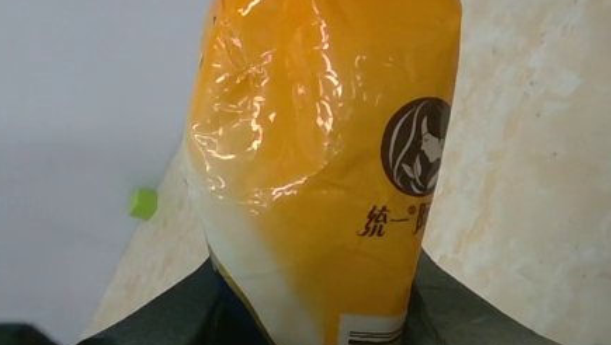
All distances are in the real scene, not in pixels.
Distance of point [474, 254] relative to point [533, 285]?
3.9 cm.
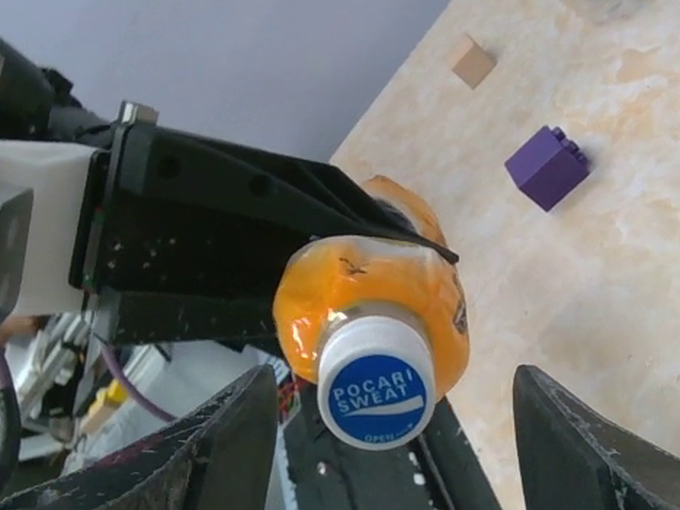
Distance of point [497, 439] relative to point [586, 355]?
7.3 cm.
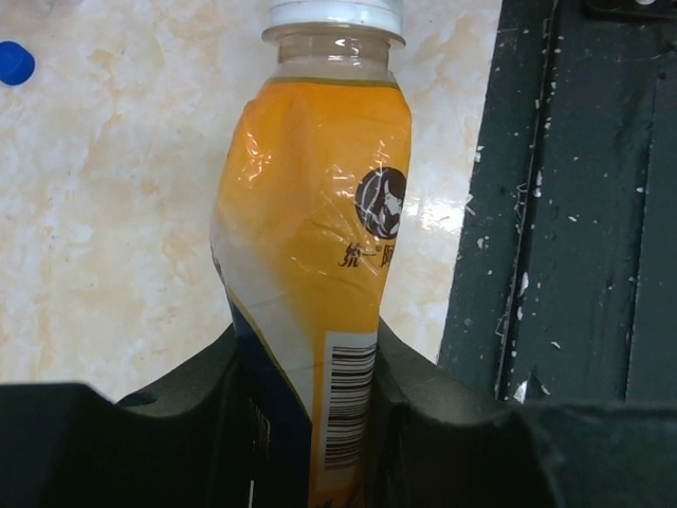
Distance of point [483, 360] relative to point [279, 348]?
21.8 cm.
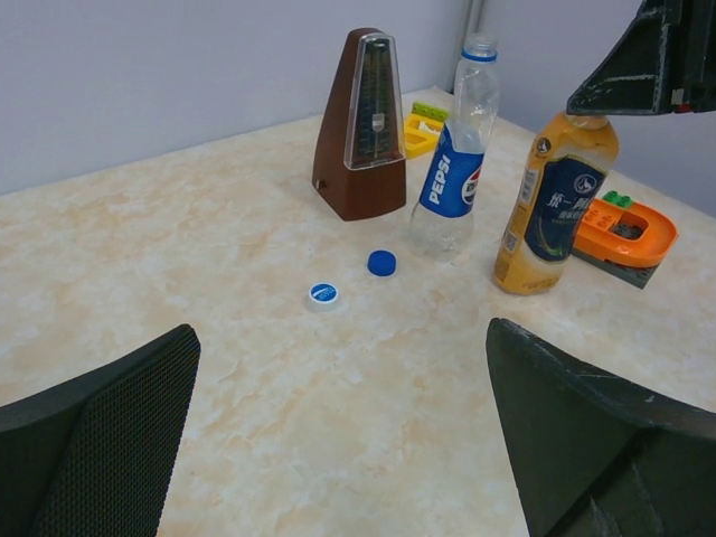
Distance of point [239, 297] relative to point [110, 151]?
32.4 cm.
